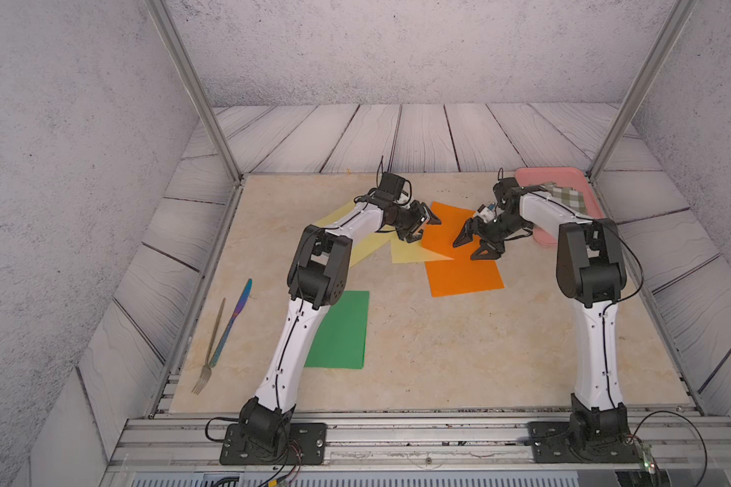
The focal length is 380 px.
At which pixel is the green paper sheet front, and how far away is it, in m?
(343, 319), 0.708 m
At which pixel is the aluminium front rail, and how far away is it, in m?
(363, 449), 0.745 m
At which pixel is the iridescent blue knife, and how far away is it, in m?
(244, 297), 0.962 m
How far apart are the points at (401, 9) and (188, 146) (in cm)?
65.2
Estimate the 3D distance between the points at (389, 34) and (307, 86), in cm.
26.7
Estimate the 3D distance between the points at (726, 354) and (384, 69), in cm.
100.1
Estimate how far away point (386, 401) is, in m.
0.81
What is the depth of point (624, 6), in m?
0.88
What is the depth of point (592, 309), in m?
0.62
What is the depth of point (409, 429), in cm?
77.6
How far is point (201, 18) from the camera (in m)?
0.89
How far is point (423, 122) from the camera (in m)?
1.12
